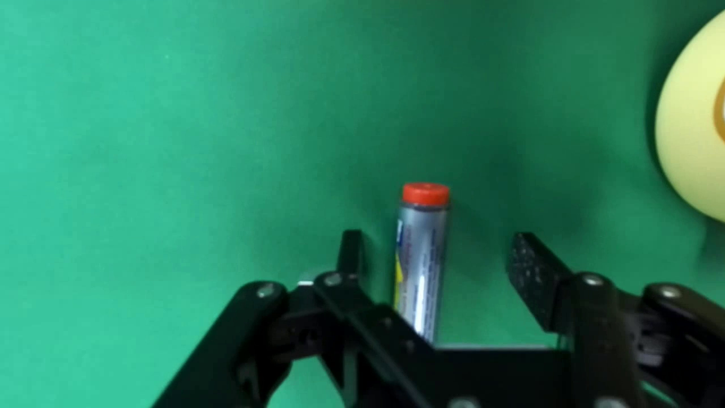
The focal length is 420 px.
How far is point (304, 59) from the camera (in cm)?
14.7
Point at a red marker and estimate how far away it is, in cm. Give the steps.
Location: (422, 261)
Edge pixels: (396, 260), (443, 264)
Span in the image = √((443 - 396)² + (264 - 260)²) = 47 px
Physical span ≈ 1.8 cm
Distance from the camera = focal length · physical span / span in the image = 420 · 1.8 / 47 = 16.1 cm
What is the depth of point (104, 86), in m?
0.145
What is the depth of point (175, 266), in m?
0.163
